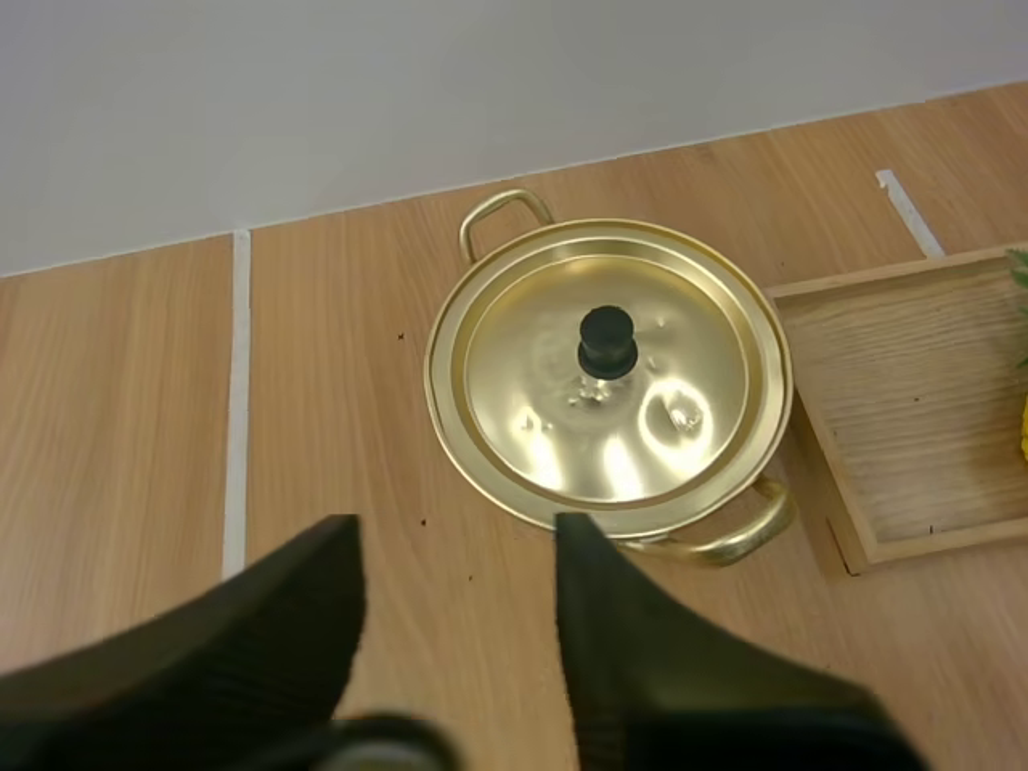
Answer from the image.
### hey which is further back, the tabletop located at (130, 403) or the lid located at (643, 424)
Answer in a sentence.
In terms of distance to the camera, between the tabletop located at (130, 403) and the lid located at (643, 424) the larger belongs to the tabletop.

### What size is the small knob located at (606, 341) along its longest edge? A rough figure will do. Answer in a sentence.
At its longest, the small knob located at (606, 341) measures roughly 3 cm.

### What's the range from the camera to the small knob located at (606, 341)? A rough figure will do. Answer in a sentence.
Looking through the camera, the small knob located at (606, 341) is about 27 cm away.

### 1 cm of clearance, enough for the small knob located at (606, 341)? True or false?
False

